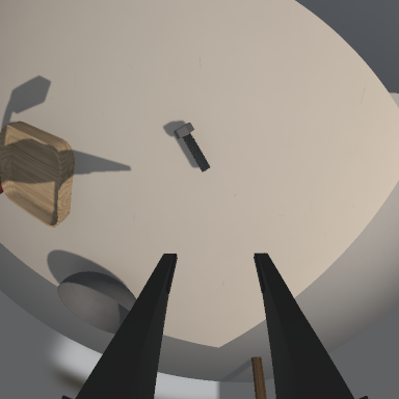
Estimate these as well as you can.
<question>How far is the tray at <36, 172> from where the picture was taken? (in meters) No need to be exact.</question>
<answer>0.24 m.</answer>
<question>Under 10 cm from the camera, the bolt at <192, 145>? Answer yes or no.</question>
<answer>No.</answer>
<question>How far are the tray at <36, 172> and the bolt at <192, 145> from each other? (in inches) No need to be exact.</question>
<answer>10 in.</answer>
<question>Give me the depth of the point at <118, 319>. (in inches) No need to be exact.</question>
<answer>14 in.</answer>
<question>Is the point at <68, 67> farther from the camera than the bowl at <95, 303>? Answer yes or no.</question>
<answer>No.</answer>
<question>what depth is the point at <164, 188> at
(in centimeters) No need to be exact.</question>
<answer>24 cm.</answer>
